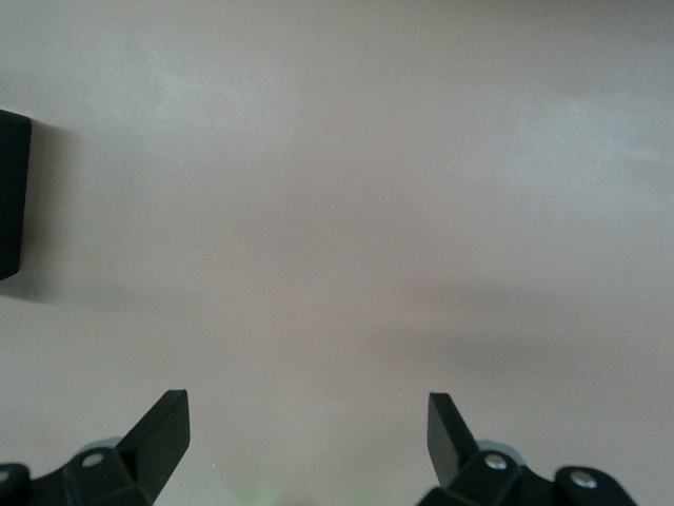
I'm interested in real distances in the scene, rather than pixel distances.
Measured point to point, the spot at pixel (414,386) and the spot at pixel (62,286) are 53 centimeters apart.
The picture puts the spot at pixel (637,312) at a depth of 58 centimeters.
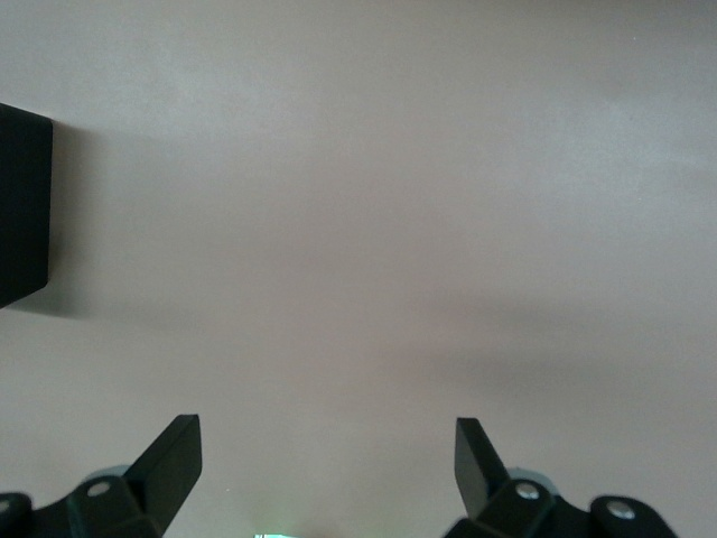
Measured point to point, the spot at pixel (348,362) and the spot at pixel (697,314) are 47 centimeters apart.
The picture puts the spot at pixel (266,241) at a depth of 56 centimeters.
